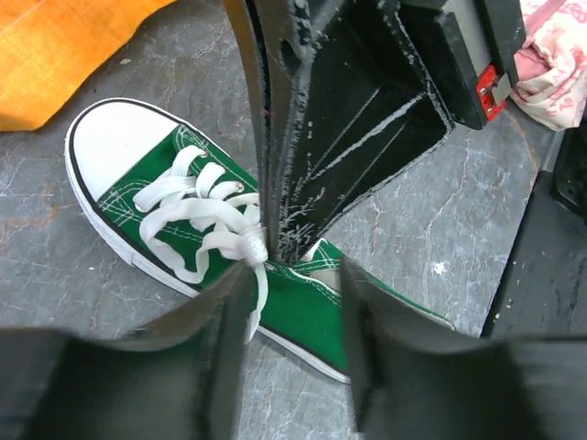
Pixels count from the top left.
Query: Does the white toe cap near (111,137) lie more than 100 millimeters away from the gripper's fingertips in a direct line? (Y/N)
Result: Y.
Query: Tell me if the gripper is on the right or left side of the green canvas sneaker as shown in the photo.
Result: Right.
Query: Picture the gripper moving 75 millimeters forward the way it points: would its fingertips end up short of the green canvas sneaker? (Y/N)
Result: N.
